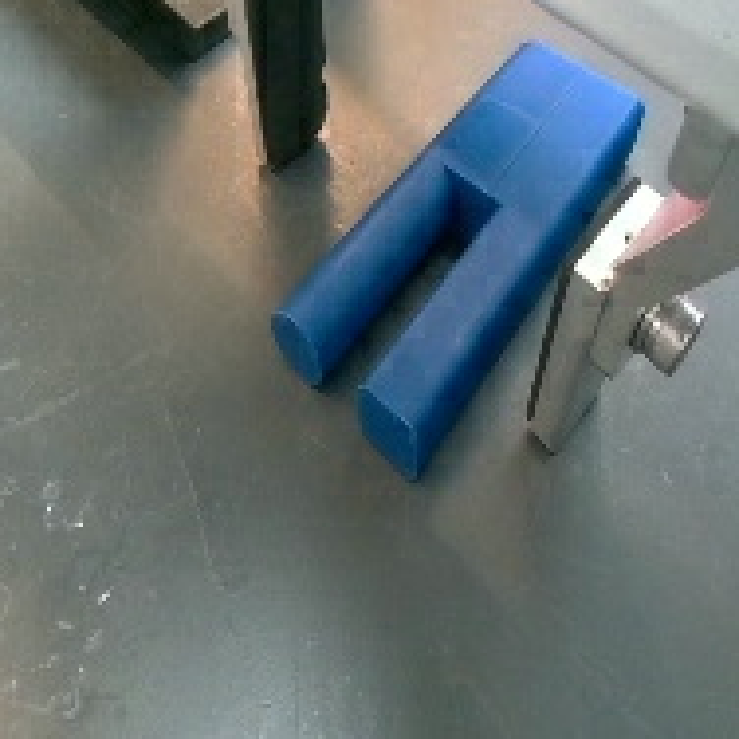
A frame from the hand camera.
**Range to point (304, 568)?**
Approximately 117 millimetres

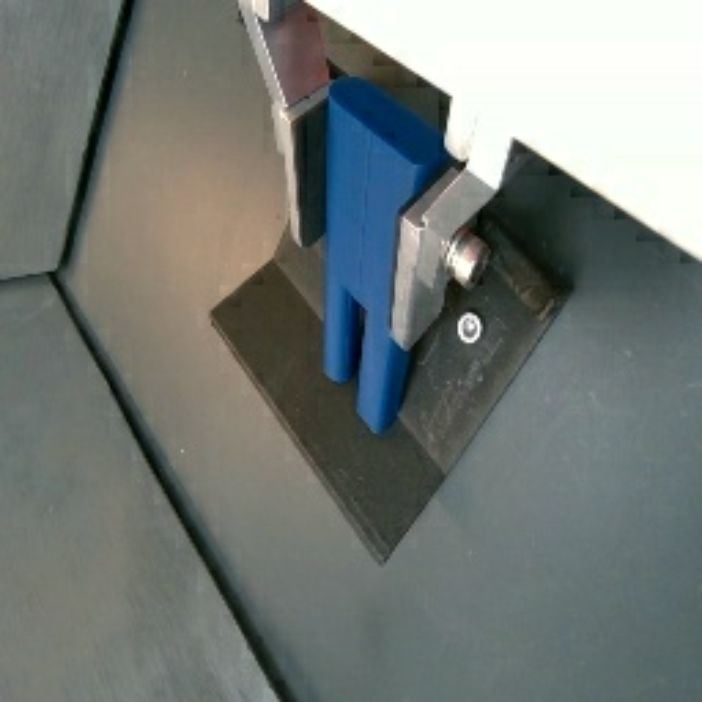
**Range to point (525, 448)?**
Approximately 176 millimetres

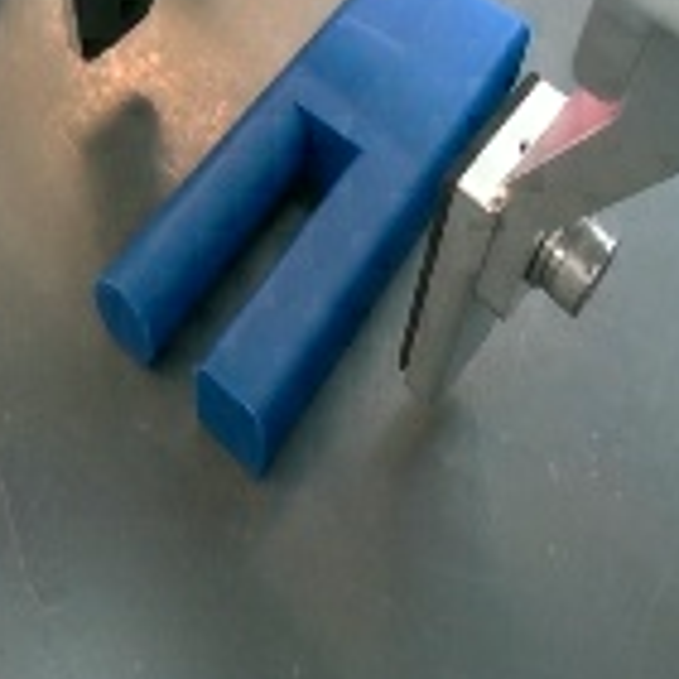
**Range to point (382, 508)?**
Approximately 133 millimetres

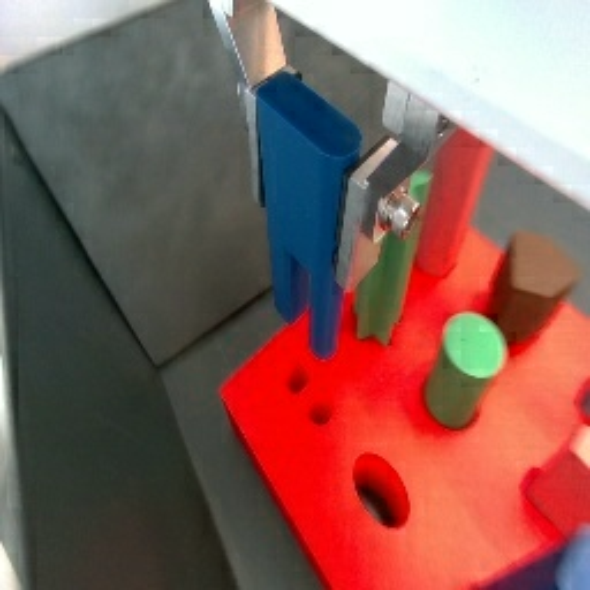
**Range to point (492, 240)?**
Approximately 366 millimetres

